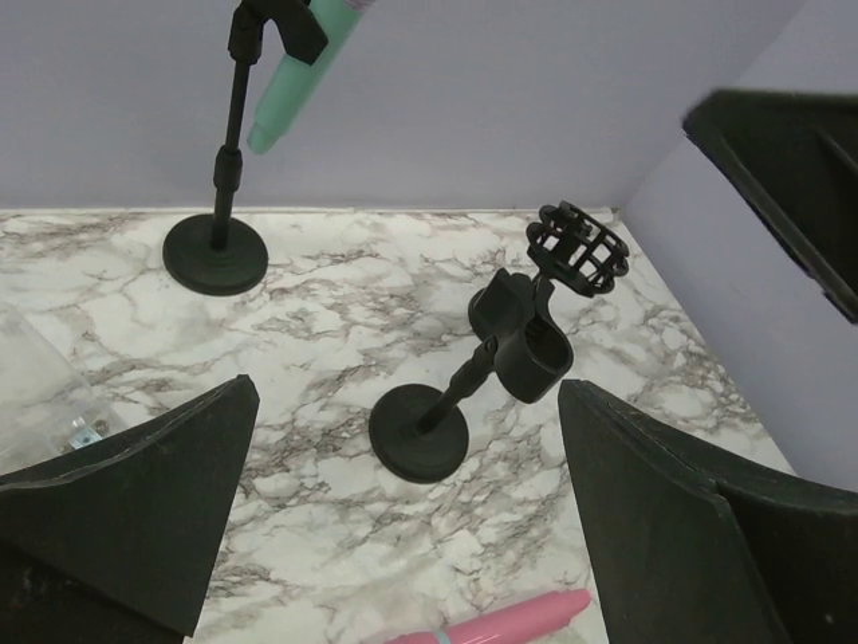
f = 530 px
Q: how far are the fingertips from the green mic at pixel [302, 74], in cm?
33.9 cm

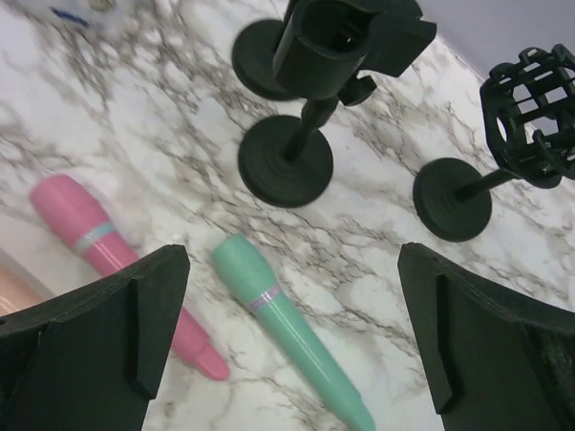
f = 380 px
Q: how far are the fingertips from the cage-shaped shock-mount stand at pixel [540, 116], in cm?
25.9 cm

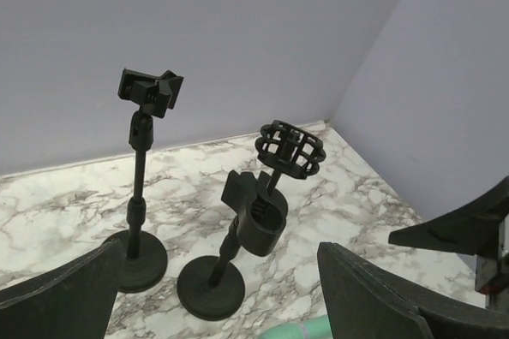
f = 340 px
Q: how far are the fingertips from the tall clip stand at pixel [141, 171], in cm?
26.4 cm

